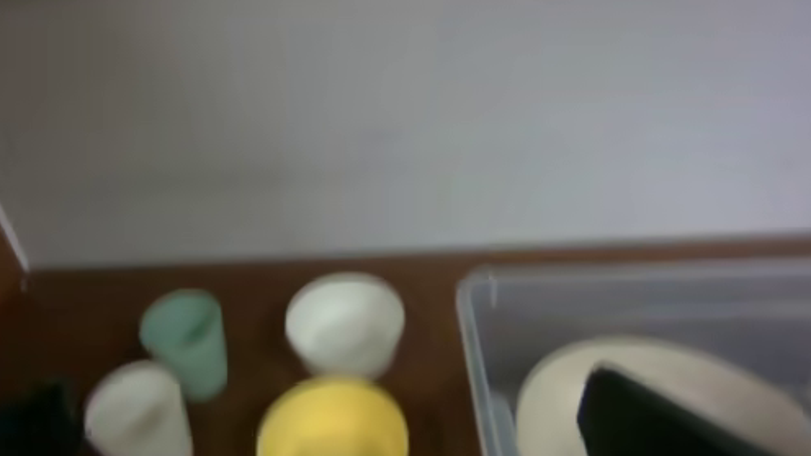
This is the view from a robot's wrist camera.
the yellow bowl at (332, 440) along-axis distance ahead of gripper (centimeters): 26.0
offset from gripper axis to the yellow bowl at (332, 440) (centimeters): 0.1 left, 31.8 down
